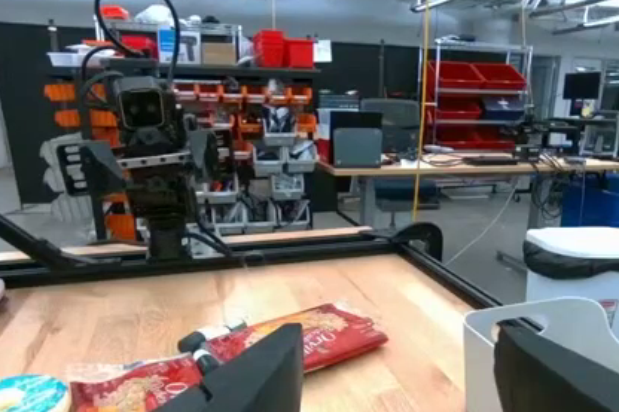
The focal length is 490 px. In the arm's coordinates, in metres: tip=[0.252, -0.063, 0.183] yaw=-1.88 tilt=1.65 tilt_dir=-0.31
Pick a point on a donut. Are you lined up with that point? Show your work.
Donut: at (15, 408)
Going straight down, the gripper lands: below the image
Gap right in the image ≈ -0.254 m
Gap up in the image ≈ 0.207 m
Image right, in the arm's axes = (cos(yaw), sin(yaw)) = (cos(-1.88), sin(-1.88)) = (-0.304, -0.953)
Image up, in the arm's axes = (-sin(yaw), cos(yaw)) = (0.953, -0.304)
Move = gap right * image right + gap up * image up = -0.254 * (-0.304, -0.953) + 0.207 * (0.953, -0.304) = (0.274, 0.179) m
New position = tip + move = (0.252, -0.063) + (0.274, 0.179) = (0.526, 0.116) m
Length of the move = sqrt(0.274^2 + 0.179^2) = 0.327 m
Lined up (within 0.02 m)? 0.327 >= 0.02, so no
